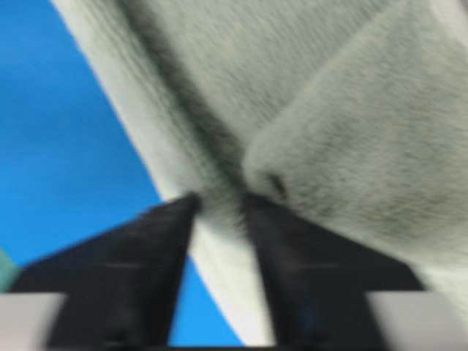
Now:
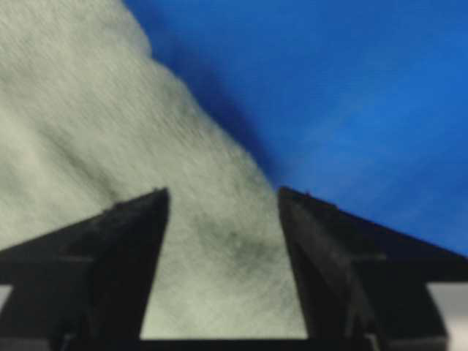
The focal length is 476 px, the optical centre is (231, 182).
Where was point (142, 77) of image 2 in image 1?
out of view
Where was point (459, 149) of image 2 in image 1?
out of view
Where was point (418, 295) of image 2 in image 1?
on the gripper
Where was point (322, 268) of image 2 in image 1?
on the gripper
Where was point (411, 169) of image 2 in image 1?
out of view
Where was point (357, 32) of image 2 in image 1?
out of view
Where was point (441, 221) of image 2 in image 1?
out of view
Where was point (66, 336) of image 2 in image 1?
on the gripper
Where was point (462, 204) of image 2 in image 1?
out of view
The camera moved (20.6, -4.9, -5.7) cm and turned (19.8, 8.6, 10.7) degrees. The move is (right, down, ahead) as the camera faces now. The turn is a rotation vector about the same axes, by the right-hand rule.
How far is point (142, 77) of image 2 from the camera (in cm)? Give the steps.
Match in image 1: out of view, so can't triangulate
Depth ≈ 19.7 cm
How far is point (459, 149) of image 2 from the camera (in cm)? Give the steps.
Match in image 1: out of view, so can't triangulate
Depth ≈ 22.4 cm
